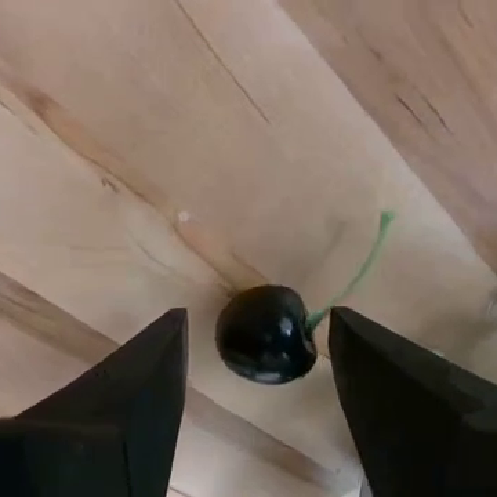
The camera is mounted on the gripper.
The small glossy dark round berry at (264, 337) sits 0.5 cm from the gripper's fingertips.
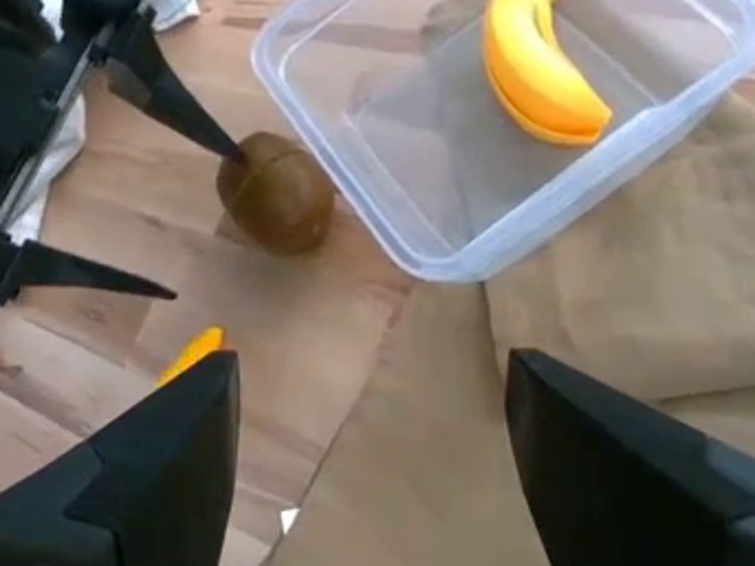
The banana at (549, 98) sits 25.7 cm from the gripper's fingertips.
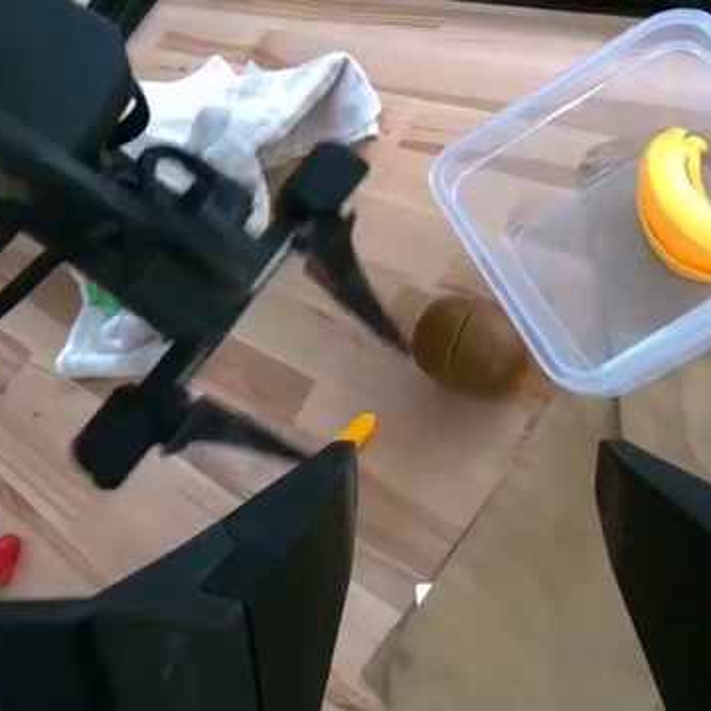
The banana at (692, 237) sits 26.2 cm from the gripper's fingertips.
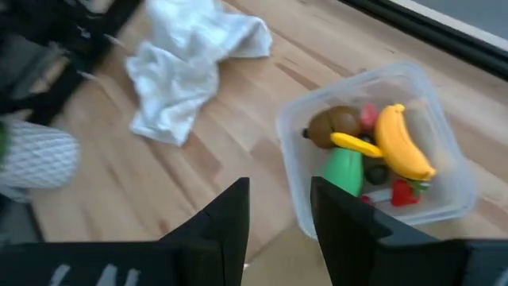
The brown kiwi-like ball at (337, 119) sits 23.1 cm from the gripper's fingertips.
